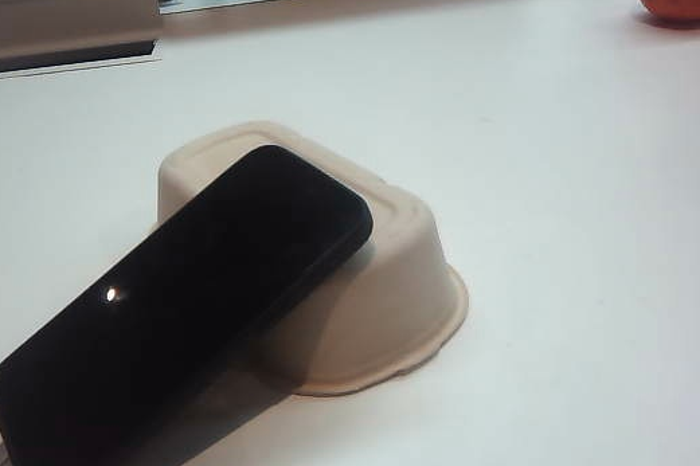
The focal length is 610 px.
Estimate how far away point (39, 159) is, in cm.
47.4
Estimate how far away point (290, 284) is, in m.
0.230
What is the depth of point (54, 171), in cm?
45.5
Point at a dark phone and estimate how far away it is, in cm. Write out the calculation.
Position in the image: (101, 378)
Edge pixels: (11, 458), (332, 179)
Size in pixels = √((332 − 11)² + (458 − 179)²) = 425 px
Actual size ≈ 16.5 cm
Depth = focal length × actual size / size in pixels = 610 × 16.5 / 425 = 23.7 cm
